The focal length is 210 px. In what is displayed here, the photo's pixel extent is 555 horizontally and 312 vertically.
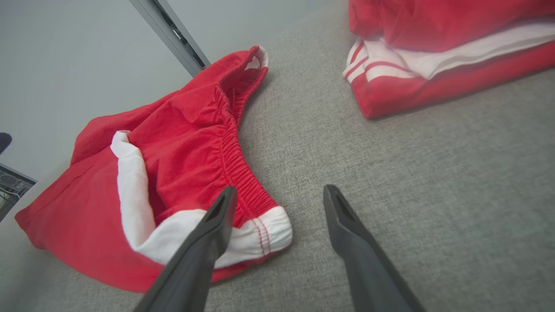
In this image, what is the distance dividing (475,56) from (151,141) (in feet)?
0.780

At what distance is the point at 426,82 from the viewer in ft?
0.362

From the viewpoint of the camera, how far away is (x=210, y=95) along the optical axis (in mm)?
175

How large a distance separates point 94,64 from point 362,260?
0.809m

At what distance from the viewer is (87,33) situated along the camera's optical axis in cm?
51.8

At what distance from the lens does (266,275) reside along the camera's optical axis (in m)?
0.114

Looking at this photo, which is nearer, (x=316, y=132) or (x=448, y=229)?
(x=448, y=229)

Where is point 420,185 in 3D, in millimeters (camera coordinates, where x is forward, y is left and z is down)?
(105, -72, 6)

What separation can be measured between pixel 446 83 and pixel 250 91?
0.479 ft

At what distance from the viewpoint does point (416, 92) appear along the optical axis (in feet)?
0.374

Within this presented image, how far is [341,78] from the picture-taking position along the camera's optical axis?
17.5 centimetres

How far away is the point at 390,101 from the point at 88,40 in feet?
2.482

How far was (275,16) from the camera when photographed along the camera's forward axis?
51.9 centimetres

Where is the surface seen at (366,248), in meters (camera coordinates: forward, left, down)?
(0.071, -0.030, 0.025)

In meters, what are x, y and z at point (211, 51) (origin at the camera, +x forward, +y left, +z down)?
(0.579, 0.181, -0.335)

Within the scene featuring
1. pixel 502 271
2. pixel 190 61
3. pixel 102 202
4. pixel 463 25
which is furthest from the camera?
pixel 190 61

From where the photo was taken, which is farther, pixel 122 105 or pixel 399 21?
pixel 122 105

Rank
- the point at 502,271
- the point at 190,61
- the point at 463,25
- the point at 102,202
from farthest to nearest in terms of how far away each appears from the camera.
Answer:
1. the point at 190,61
2. the point at 102,202
3. the point at 463,25
4. the point at 502,271

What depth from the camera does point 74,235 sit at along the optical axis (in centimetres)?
17.2

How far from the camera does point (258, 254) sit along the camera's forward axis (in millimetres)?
103

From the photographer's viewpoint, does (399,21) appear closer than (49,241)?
Yes

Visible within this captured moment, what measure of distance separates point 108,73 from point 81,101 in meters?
0.155

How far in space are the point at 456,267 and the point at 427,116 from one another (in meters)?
0.083
